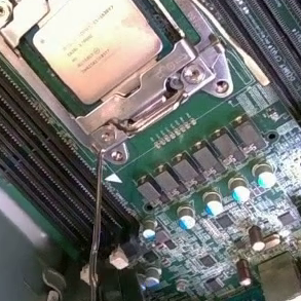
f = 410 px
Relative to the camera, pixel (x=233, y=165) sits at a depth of 19 centimeters.
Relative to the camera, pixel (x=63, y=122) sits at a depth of 19 centimeters.
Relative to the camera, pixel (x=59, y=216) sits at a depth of 21 centimeters.
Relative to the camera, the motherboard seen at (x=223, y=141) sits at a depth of 18 centimeters.
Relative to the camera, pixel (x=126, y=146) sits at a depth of 19 centimeters.
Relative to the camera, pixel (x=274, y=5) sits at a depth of 16 centimeters.
